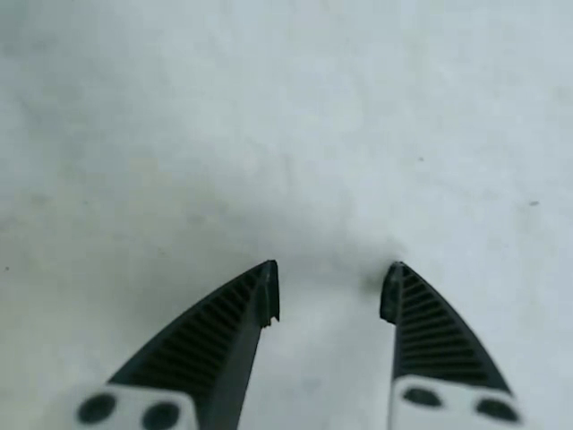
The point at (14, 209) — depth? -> Approximately 4.7 in
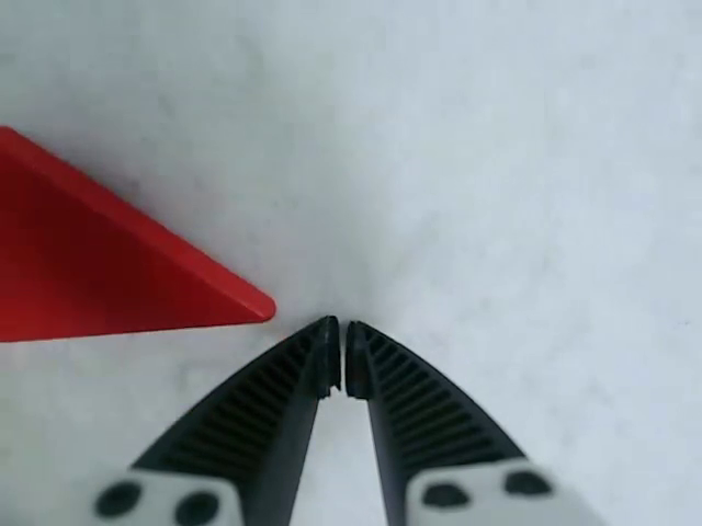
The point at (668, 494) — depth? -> Approximately 5.3 in
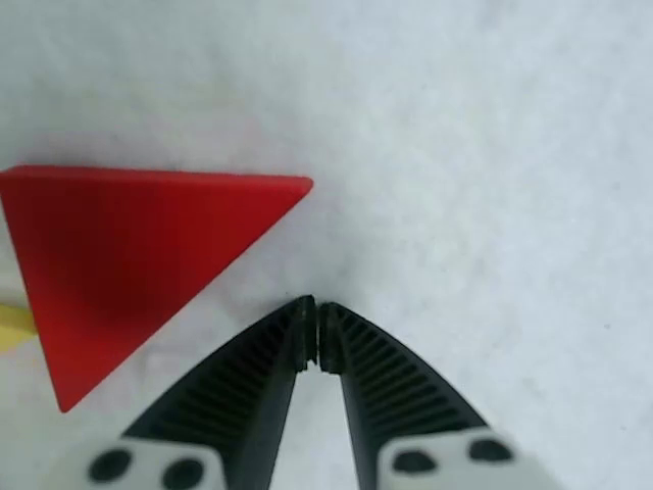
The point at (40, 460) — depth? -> Approximately 5.7 in
